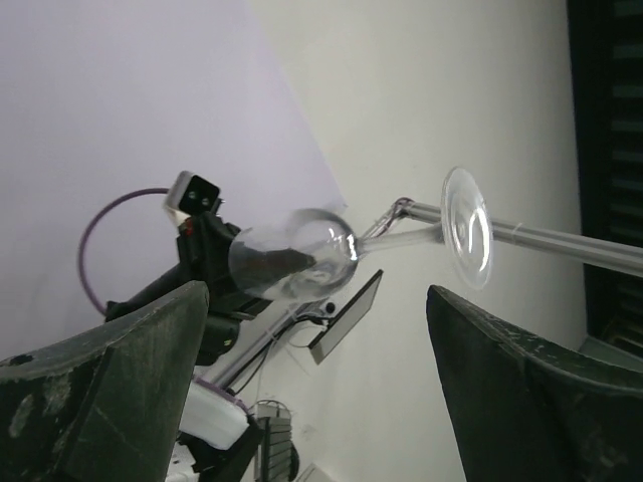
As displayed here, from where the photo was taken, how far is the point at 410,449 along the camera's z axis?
154.9 centimetres

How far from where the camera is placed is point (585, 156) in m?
1.856

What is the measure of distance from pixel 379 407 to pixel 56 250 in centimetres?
110.3

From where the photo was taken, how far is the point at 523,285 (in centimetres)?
182.0

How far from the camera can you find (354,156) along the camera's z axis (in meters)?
1.008

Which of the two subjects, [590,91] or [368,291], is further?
[590,91]

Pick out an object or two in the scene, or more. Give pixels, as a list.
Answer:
- glass [291,263]

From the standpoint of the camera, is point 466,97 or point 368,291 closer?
point 368,291

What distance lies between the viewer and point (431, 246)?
1.302m

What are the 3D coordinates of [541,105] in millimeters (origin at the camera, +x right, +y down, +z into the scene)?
(883, -552, 1560)

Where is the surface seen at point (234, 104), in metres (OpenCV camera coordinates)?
(-0.166, -0.268, 0.757)

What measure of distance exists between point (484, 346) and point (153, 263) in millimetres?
719

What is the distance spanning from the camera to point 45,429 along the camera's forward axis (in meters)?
0.068

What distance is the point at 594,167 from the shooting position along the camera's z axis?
1.928 meters

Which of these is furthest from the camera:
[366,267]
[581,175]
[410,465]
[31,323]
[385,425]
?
[581,175]

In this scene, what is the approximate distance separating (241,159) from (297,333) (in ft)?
1.315

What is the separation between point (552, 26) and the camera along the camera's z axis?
1.469 metres

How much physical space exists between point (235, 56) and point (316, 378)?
2.760ft
